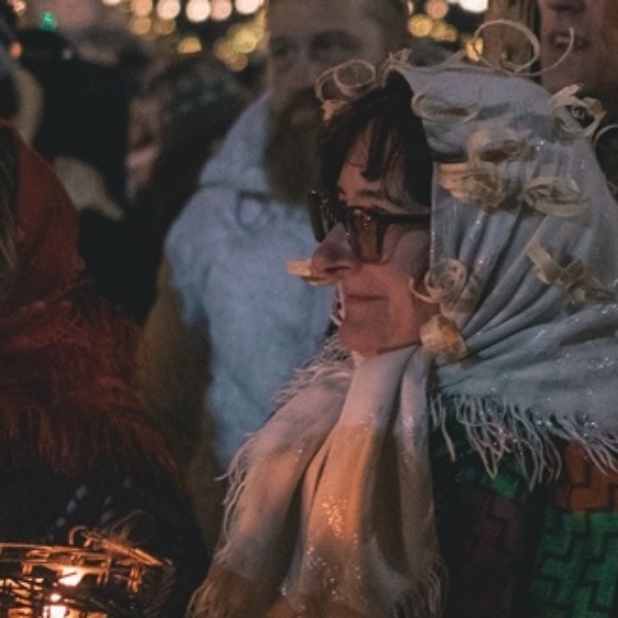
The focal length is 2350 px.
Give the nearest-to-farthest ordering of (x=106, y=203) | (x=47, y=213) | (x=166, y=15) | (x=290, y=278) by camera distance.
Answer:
1. (x=47, y=213)
2. (x=290, y=278)
3. (x=106, y=203)
4. (x=166, y=15)

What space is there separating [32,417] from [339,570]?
32.6 inches

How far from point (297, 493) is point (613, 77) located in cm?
119

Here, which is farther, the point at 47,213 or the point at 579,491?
the point at 47,213

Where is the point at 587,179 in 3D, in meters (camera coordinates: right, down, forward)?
(0.29, -0.14, 2.50)

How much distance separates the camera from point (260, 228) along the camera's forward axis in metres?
4.22

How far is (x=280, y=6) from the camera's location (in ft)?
13.8

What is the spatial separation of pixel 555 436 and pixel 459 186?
0.91 ft

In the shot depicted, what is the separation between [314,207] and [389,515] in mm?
394

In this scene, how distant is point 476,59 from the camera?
9.31ft

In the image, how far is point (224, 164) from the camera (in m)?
4.35

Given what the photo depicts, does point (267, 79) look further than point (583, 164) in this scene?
Yes

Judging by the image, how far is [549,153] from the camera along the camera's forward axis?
8.14 feet

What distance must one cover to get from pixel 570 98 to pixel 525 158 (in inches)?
4.8

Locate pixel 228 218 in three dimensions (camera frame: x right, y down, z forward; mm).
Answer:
(-147, -164, 4274)

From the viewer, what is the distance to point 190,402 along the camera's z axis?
428cm

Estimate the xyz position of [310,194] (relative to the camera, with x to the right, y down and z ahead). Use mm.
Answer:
(2, -131, 2686)

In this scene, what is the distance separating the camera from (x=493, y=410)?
96.2 inches

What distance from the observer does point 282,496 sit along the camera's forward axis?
2.53 metres

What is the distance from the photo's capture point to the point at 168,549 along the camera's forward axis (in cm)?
313

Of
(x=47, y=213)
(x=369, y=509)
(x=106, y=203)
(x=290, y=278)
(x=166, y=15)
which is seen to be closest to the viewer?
(x=369, y=509)

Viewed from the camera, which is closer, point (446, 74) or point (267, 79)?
point (446, 74)

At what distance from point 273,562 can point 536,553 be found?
0.96 feet
